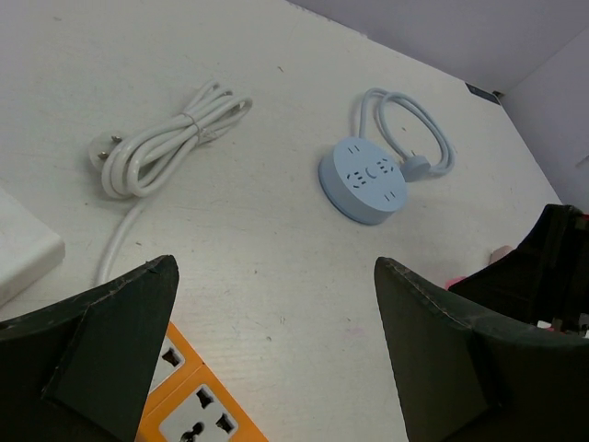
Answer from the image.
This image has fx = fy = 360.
(1) depth of the blue hub at <366, 180>
No need to be exact.
Solution: About 15 in
(2) Tell me the distance between the camera and the orange socket strip at <188, 414>. No need to be exact.
Solution: About 8 in
(3) Is distance camera to the point at <133, 359> smaller than 10 in? Yes or no?
Solution: Yes
(4) Is the white block at <23, 253> at a shallower depth than the point at <146, 282>? Yes or no?
Solution: No
(5) From the camera, how far is the point at <447, 114>? No need to be exact.
Solution: About 25 in
(6) How far from the camera would you say the point at <125, 176> is? No need to be exact.
Solution: About 10 in
(7) I need the actual distance from the point at <24, 40> to the blue hub at <366, 180>, not the on-screen one. No need to be exact.
Solution: About 13 in
(8) What's the z-distance of the point at <24, 40> from the camera? No need to be exact.
Solution: About 12 in
